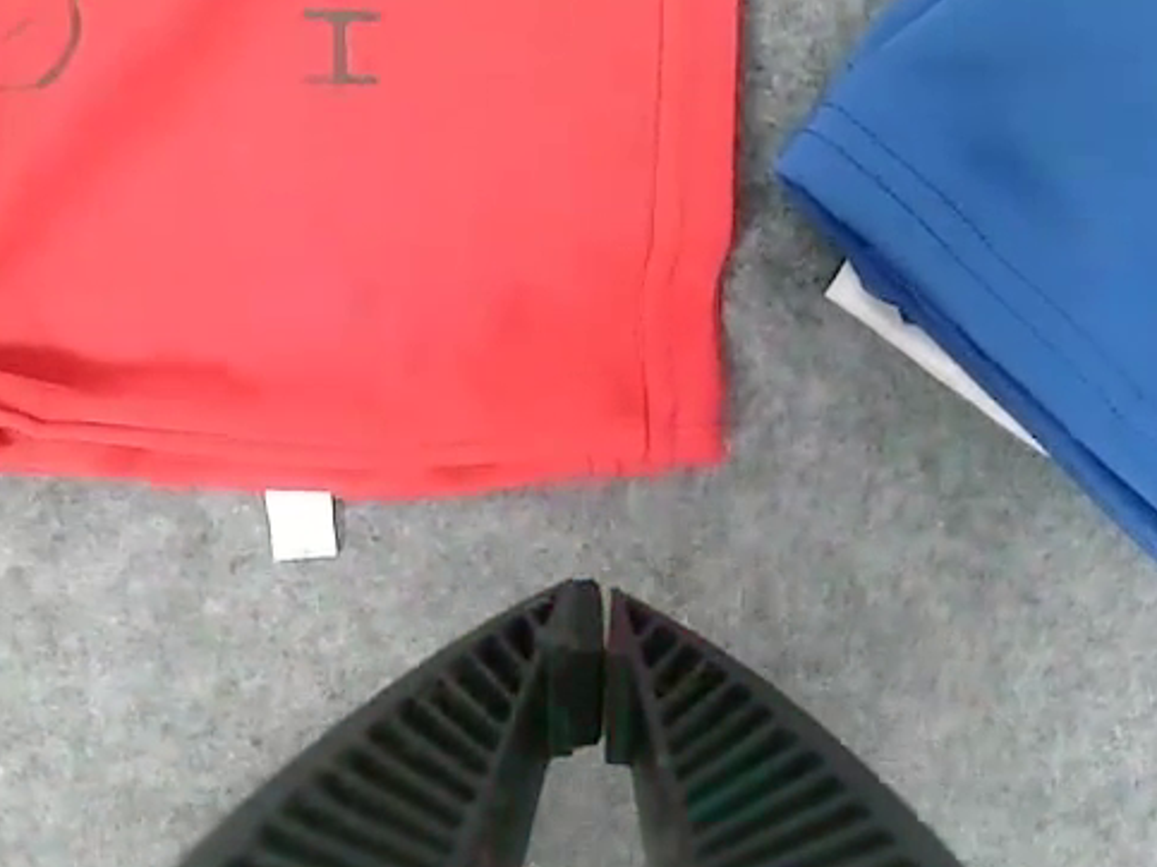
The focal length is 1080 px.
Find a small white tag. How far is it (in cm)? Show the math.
Location: (303, 523)
Edges: (269, 526), (341, 526)
Apparent size = 341 - 269 = 72 px
True size: about 1.6 cm
Distance = focal length * true size / apparent size = 1080 * 1.6 / 72 = 24.0 cm
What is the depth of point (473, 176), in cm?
24.0
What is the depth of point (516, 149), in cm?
24.0
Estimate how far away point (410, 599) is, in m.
0.247
